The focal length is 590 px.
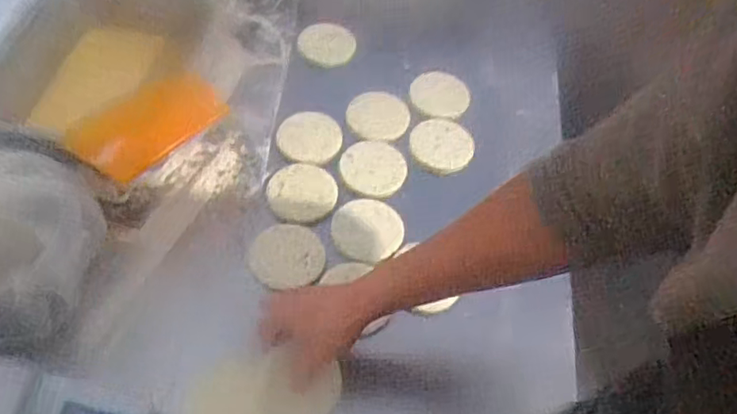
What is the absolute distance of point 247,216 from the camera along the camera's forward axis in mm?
797

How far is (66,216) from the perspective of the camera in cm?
64.0

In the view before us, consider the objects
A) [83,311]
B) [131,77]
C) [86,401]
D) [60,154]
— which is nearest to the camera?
[86,401]

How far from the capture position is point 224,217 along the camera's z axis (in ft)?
2.606

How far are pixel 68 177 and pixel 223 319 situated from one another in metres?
0.248

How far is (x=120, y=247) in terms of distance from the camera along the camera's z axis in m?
0.757

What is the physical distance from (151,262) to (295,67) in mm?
415

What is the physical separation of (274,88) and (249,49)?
8.1cm

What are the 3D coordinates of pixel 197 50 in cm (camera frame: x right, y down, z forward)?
(-28.4, -26.0, 96.6)

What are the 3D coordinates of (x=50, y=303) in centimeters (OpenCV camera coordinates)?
(-33.6, 10.2, 61.7)

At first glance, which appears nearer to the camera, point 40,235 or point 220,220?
point 40,235

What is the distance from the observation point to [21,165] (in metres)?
0.640

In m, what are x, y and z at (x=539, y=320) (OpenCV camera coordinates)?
(0.230, 0.152, 0.797)

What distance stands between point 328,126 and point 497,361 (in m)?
0.418

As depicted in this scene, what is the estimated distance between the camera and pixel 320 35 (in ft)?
3.297

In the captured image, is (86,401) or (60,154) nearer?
(86,401)

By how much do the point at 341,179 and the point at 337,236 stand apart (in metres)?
0.094

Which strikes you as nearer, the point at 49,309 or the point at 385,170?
the point at 49,309

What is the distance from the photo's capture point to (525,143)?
0.931 meters

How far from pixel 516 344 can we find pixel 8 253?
625 mm

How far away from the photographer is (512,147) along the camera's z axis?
0.929 metres

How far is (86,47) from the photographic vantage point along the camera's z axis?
94.6 cm

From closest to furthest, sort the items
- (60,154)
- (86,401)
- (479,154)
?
(86,401), (60,154), (479,154)
